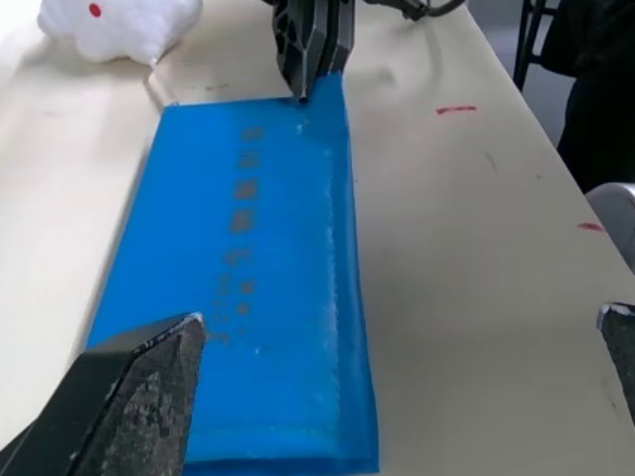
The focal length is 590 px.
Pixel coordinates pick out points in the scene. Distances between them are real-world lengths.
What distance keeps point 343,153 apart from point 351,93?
0.243 ft

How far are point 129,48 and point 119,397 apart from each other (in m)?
0.30

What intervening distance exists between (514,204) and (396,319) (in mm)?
81

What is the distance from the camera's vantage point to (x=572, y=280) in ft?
0.69

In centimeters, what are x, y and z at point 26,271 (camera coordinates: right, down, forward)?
(-10.9, 1.3, 22.5)

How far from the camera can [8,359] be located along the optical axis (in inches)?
7.64

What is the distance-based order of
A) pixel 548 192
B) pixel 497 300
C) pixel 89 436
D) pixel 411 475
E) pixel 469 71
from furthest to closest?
pixel 469 71, pixel 548 192, pixel 497 300, pixel 411 475, pixel 89 436

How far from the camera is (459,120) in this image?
0.944ft

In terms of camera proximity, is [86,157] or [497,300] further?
[86,157]

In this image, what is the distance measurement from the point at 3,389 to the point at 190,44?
0.24 metres

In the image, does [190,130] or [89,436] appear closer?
[89,436]

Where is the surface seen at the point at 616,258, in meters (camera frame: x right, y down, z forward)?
(0.113, 0.008, 0.216)

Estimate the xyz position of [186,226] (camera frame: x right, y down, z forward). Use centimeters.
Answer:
(-4.9, -0.4, 22.6)

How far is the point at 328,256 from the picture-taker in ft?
0.68

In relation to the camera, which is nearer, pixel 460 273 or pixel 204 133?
pixel 460 273

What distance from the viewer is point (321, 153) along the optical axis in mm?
248

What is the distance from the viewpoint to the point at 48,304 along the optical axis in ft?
0.69

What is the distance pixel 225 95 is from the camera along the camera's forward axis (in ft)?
1.02

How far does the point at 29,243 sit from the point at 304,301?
0.388 ft

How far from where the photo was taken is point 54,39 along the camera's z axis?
1.142 feet

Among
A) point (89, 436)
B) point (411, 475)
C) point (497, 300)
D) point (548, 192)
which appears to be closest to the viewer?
point (89, 436)

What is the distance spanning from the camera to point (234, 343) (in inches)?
7.25

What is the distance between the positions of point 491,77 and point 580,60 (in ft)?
2.13
